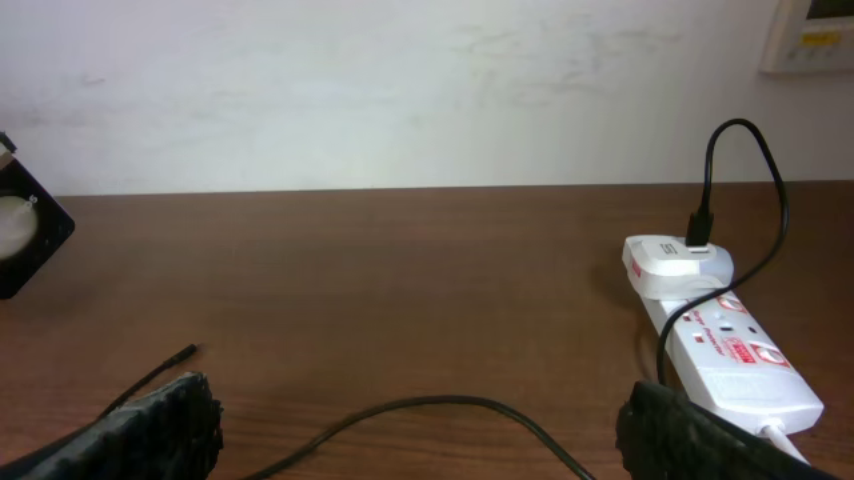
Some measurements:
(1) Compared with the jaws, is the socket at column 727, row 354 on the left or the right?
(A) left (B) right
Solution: (B) right
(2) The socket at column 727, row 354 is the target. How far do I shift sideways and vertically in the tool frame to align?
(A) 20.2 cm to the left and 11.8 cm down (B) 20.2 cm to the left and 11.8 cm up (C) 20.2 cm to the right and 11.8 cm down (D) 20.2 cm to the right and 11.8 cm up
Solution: (C) 20.2 cm to the right and 11.8 cm down
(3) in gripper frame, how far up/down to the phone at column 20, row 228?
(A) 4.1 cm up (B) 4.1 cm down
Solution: (B) 4.1 cm down
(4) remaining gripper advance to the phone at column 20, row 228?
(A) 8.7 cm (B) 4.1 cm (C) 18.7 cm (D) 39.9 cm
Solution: (C) 18.7 cm
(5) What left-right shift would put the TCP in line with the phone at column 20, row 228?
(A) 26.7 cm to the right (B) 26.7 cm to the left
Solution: (B) 26.7 cm to the left
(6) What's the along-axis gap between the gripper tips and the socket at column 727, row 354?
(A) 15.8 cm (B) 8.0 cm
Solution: (A) 15.8 cm
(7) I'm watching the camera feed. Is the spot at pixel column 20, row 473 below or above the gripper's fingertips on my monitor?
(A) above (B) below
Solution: (B) below
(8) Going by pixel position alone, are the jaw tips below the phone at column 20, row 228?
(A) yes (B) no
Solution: (A) yes
